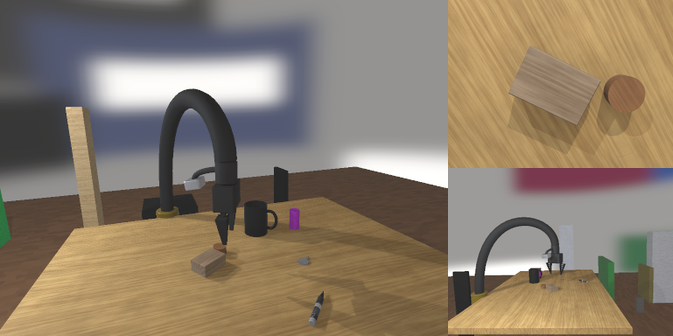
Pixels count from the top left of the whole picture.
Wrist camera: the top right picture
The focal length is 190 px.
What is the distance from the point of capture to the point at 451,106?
8.62 inches

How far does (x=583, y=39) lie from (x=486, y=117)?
0.470 ft

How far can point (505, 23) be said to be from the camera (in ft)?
0.671

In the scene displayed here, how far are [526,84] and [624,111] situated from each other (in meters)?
0.103

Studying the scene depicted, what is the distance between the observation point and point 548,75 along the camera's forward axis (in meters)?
0.179

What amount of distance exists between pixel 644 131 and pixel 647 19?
0.128 meters

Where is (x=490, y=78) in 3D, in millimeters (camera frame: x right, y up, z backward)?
(-79, 7, -213)

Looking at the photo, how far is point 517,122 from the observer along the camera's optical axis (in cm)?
21.9

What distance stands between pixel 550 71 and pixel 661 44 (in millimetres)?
127

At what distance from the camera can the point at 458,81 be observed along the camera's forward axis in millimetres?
215

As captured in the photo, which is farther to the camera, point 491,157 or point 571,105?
point 491,157

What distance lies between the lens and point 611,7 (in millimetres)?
199

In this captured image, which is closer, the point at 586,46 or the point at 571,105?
the point at 571,105

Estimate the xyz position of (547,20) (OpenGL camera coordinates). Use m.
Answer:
(-0.014, 0.068, -0.203)

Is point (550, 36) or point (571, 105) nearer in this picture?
point (571, 105)

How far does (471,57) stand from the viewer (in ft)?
0.691

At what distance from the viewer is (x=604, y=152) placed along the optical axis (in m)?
0.221
